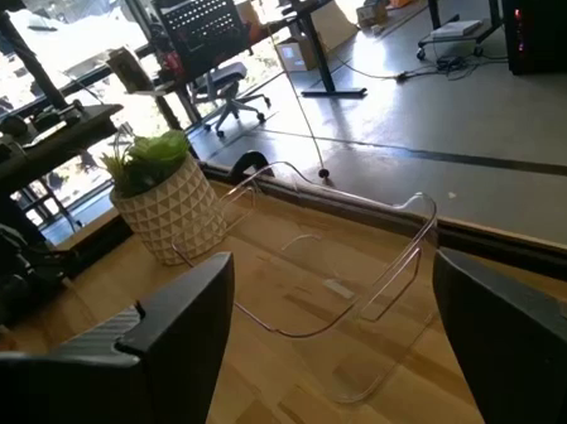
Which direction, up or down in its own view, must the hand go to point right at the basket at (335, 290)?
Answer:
down
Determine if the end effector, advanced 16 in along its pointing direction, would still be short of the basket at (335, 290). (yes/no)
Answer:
no
